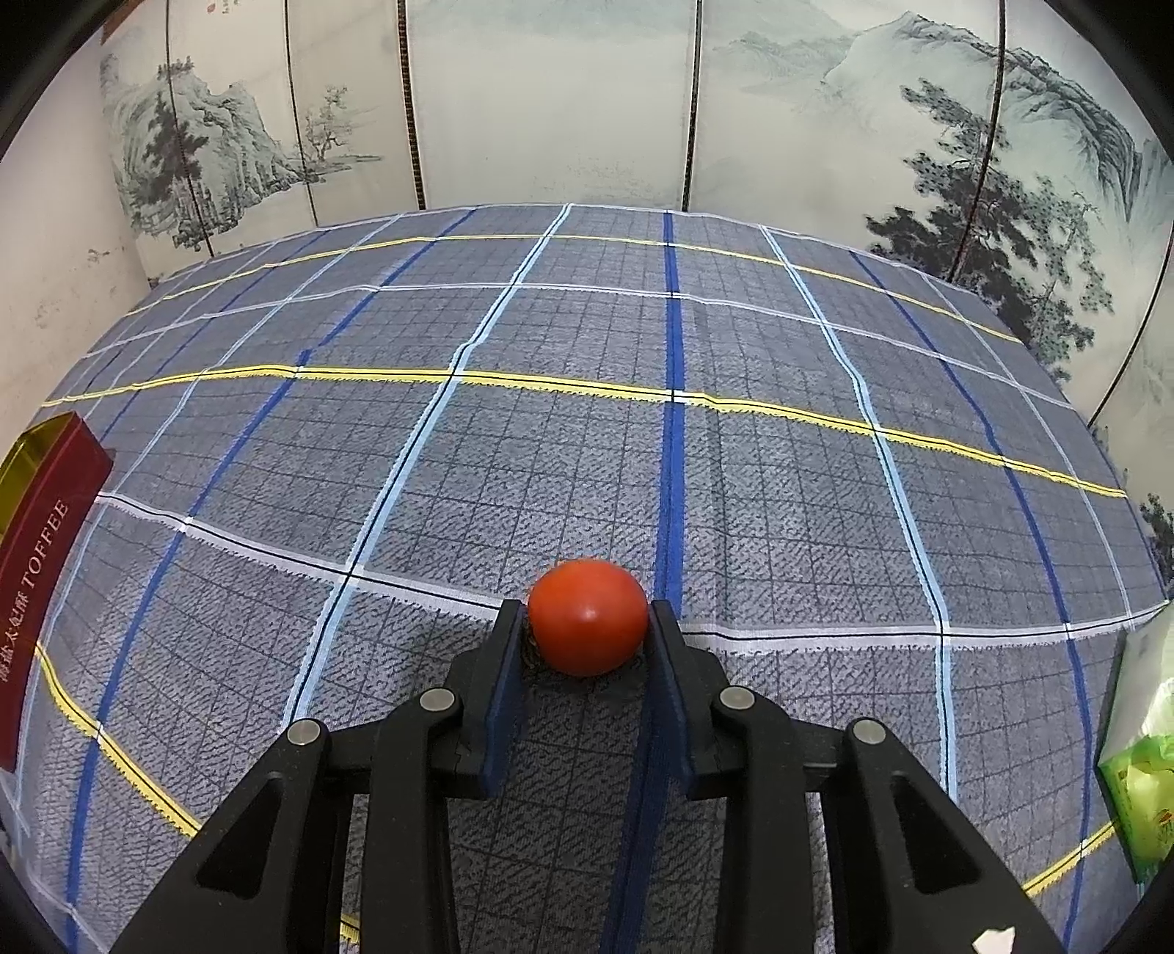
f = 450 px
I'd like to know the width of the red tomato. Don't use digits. Three centimetres.
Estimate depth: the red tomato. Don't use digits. Ten centimetres.
